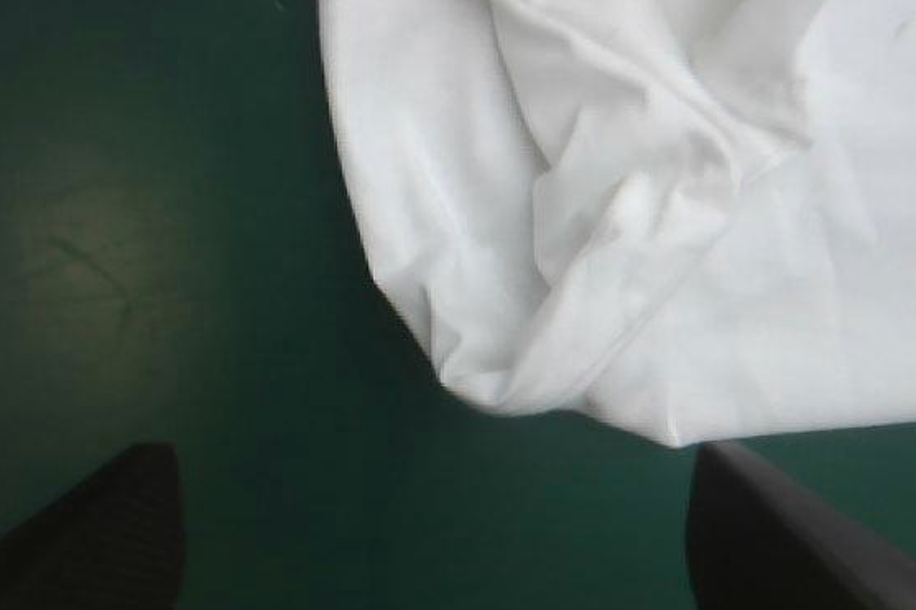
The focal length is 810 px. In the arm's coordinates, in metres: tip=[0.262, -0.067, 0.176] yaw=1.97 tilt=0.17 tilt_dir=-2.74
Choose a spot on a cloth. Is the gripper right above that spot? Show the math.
Cloth: pixel (655, 166)
Where the gripper would land: (438, 336)
Offset right in the picture ~ 0.057 m
Offset up in the picture ~ 0.042 m
Picture right, in the arm's axes = (cos(yaw), sin(yaw)) = (cos(1.97), sin(1.97)) = (-0.389, 0.921)
Picture up, in the arm's axes = (-sin(yaw), cos(yaw)) = (-0.921, -0.389)
Move = offset right * picture right + offset up * picture up = 0.057 * (-0.389, 0.921) + 0.042 * (-0.921, -0.389) = (-0.061, 0.036) m
Goal = tip + move = (0.262, -0.067) + (-0.061, 0.036) = (0.201, -0.031) m
Length of the move = sqrt((-0.061)**2 + 0.036**2) = 0.071 m
Lined up (within 0.02 m)? 0.071 >= 0.02, so no
